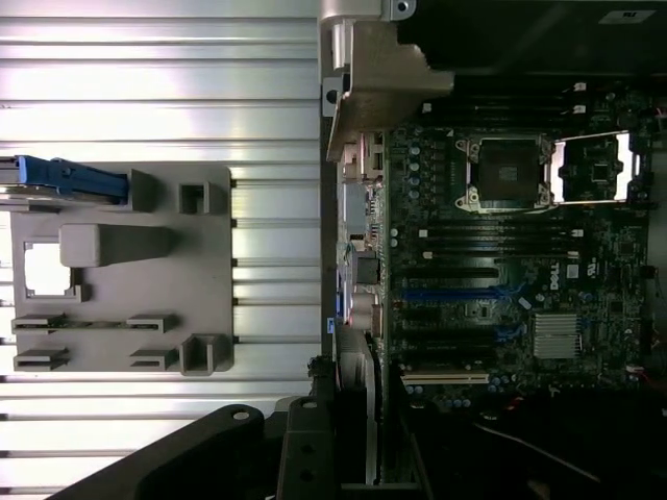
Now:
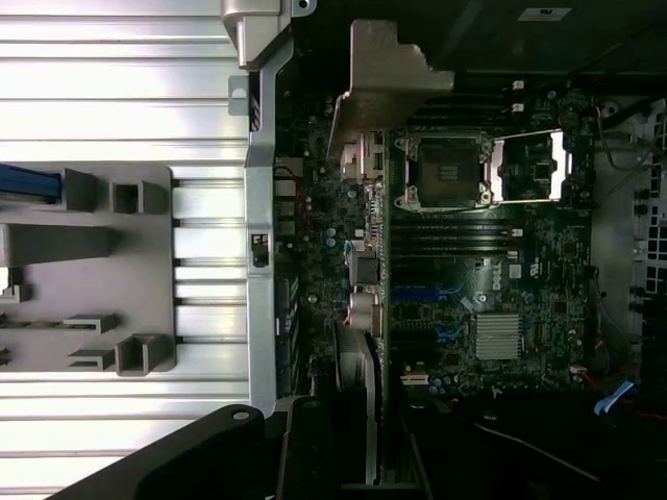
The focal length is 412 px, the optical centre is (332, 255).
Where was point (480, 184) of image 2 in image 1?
[540, 185]
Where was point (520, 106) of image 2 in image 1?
[582, 108]
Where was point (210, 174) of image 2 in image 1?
[269, 175]
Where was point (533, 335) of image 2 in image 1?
[589, 335]
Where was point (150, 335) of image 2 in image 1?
[210, 335]
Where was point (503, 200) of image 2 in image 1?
[564, 201]
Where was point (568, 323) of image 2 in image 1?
[624, 323]
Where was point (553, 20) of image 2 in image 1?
[635, 22]
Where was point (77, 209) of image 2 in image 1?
[139, 210]
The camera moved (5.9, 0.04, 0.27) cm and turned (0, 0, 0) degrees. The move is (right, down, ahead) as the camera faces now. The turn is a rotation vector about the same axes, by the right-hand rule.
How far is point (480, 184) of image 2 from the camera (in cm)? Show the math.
Match in image 1: (540, 185)
Lens distortion: small
Without the rotation = (540, 185) rotated by (0, 0, 0) degrees = (540, 185)
Shift in x = 540 - 480 = 60 px
Pixels from centre = 540 - 332 = 208 px
Depth = (focal length · move right - pixels from centre · move ahead) / shift = (412 · 5.9 - 208 · 0.27) / 60 = (2430.8 - 56.16) / 60 = 2374.64 / 60 = 39.6 cm
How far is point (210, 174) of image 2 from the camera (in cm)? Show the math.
Match in image 1: (269, 175)
Lens distortion: small
Without the rotation = (269, 175) rotated by (0, 0, 0) degrees = (269, 175)
Shift in x = 269 - 210 = 59 px
Pixels from centre = 269 - 332 = -63 px
Depth = (focal length · move right - pixels from centre · move ahead) / shift = (412 · 5.9 - (-63) · 0.27) / 59 = (2430.8 - (-17.01)) / 59 = 2447.81 / 59 = 41.5 cm
